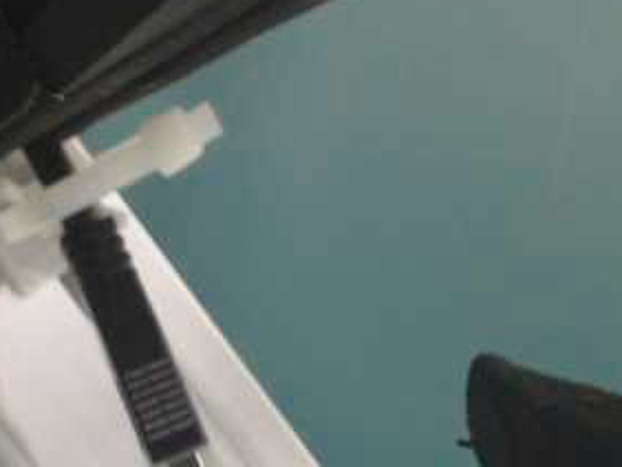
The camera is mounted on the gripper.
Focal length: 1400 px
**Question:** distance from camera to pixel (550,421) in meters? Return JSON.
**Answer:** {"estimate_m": 0.135}

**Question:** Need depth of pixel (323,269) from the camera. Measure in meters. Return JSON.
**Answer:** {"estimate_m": 0.275}

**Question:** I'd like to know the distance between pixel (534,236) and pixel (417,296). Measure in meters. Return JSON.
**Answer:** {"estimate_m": 0.036}

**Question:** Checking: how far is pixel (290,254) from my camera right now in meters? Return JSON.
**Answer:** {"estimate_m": 0.271}

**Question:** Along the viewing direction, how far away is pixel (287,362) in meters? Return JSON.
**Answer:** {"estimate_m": 0.265}

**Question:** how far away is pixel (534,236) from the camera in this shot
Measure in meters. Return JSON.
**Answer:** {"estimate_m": 0.307}

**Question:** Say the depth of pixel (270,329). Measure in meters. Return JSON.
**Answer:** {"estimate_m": 0.265}

